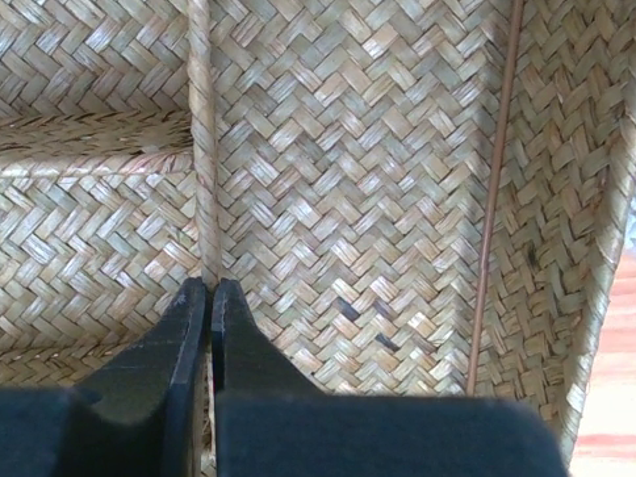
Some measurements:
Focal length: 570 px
* **the surface at <402, 108> z-depth:** 18.7 cm
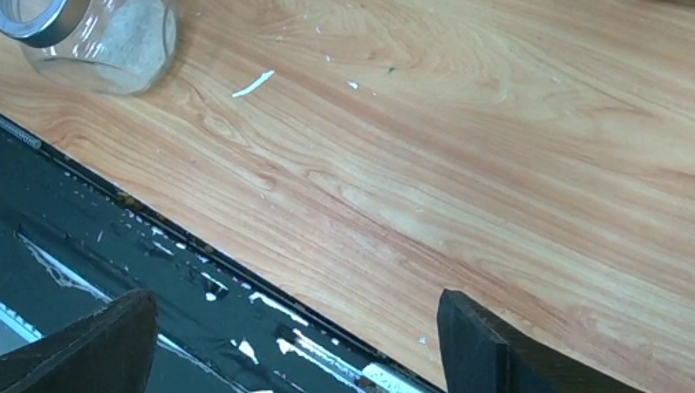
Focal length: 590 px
* **the surface at <653, 362> z-depth:** 30.7 cm
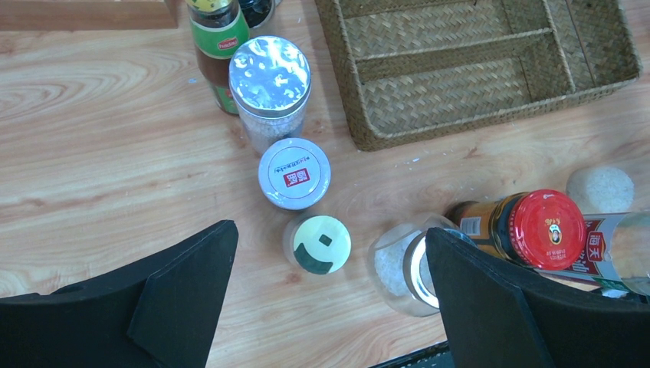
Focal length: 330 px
* **the surface at <603, 165> z-depth:** 43.7 cm
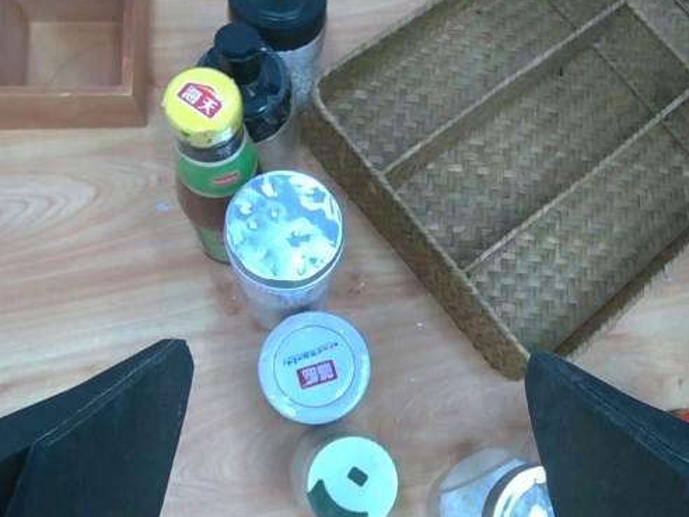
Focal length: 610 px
* **the surface at <79, 429> z-depth:** 9.3 cm
